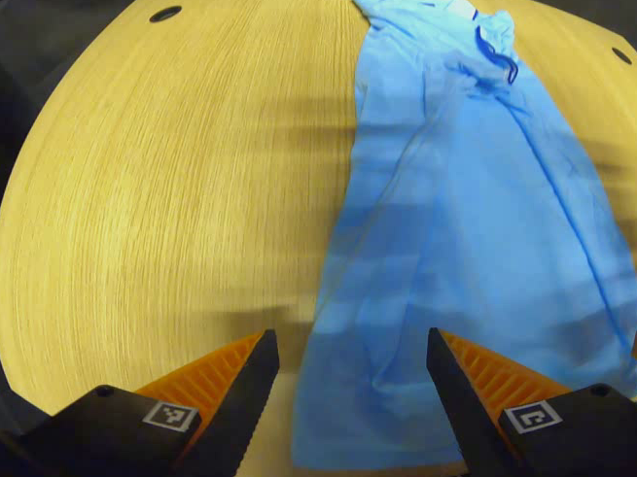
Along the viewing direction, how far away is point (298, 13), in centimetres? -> ~30.0cm
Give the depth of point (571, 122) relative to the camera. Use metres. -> ~0.235m
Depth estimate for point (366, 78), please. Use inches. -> ~9.9in
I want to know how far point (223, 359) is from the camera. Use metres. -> ~0.119m
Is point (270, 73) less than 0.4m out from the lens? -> yes
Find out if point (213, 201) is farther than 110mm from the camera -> yes
